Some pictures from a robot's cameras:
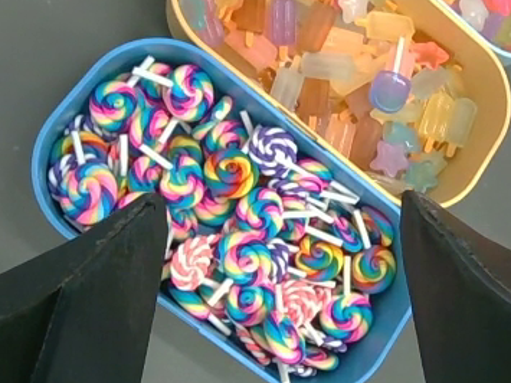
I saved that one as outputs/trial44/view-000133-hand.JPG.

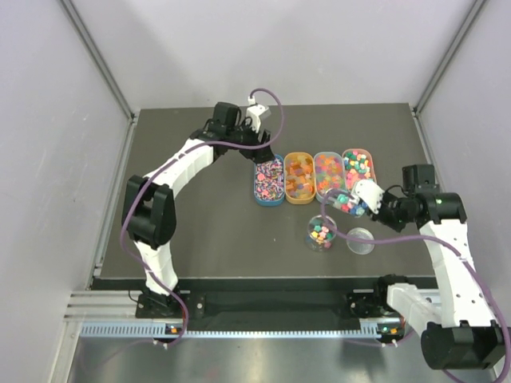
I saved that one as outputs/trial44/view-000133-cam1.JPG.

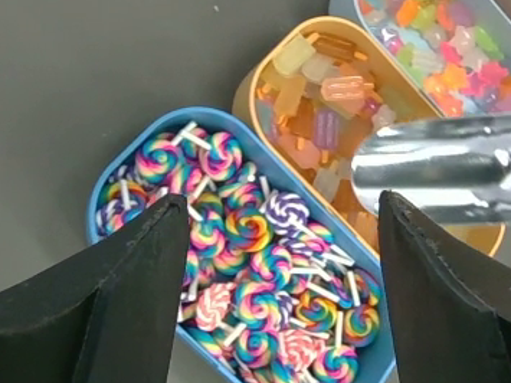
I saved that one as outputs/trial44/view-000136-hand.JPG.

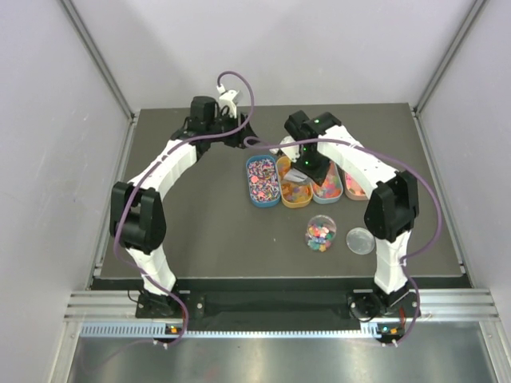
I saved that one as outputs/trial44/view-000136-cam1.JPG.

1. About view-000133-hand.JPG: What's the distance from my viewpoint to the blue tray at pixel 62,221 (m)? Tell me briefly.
Depth: 0.250m.
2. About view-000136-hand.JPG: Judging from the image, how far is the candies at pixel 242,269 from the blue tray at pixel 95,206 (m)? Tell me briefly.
About 0.093m apart.
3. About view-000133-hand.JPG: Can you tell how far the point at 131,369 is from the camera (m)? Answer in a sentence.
The depth is 0.123m.
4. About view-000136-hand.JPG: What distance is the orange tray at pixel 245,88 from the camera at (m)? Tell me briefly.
0.322m.
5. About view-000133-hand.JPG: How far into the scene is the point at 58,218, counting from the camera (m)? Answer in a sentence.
That's 0.249m.
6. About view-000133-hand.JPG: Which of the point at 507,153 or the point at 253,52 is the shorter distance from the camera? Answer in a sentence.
The closer one is the point at 253,52.
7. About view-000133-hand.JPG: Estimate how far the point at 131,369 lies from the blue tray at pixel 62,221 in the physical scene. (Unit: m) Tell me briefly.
Roughly 0.142m in a straight line.
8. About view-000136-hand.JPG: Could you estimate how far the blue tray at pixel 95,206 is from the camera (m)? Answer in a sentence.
I'd estimate 0.280m.
